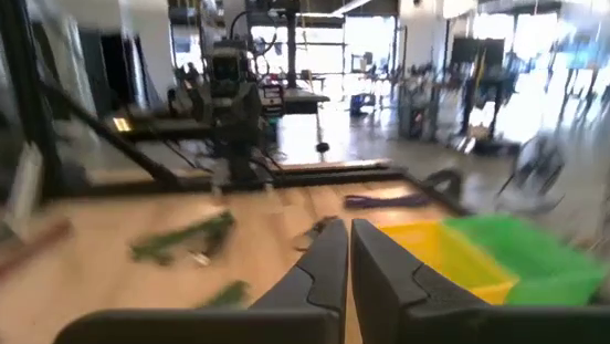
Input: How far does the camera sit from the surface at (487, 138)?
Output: about 4.19 meters
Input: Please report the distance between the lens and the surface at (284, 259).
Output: about 0.49 meters
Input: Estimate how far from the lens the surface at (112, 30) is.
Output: about 3.90 meters
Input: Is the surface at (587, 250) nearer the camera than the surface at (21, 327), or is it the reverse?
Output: the surface at (21, 327)
